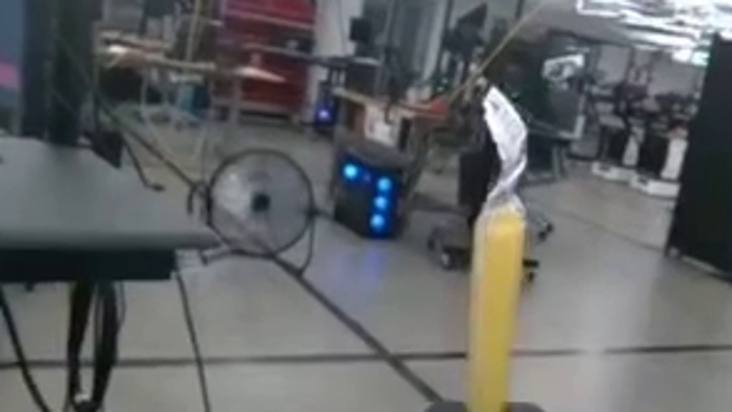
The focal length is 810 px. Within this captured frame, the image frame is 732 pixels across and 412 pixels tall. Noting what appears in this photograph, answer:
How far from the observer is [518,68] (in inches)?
206.65

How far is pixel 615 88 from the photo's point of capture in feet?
17.419

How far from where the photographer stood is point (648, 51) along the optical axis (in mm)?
5298

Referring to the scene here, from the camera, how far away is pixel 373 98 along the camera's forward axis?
5.193 meters

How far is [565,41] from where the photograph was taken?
17.236 feet
